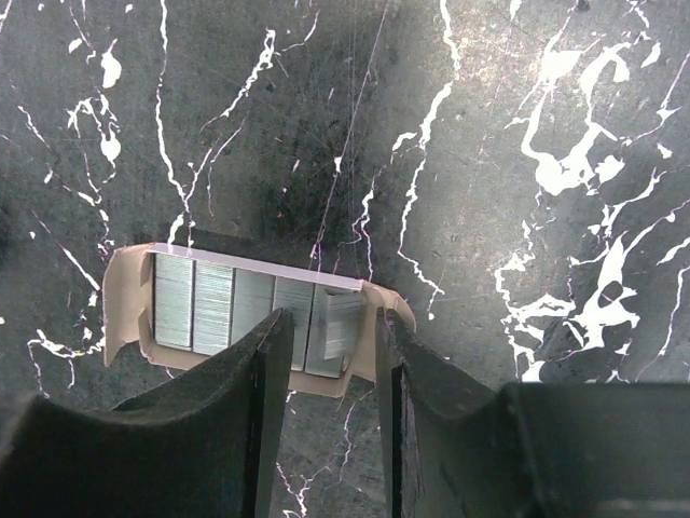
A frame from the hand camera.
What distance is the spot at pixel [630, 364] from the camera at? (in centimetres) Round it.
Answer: 16 centimetres
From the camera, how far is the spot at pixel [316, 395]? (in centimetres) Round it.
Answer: 17 centimetres
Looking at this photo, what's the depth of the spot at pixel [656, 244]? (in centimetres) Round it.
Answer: 14 centimetres
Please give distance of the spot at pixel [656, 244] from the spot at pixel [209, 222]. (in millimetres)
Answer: 140 millimetres
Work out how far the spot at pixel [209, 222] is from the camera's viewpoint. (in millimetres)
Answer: 150 millimetres
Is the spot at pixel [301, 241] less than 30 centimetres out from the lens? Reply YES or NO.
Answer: YES
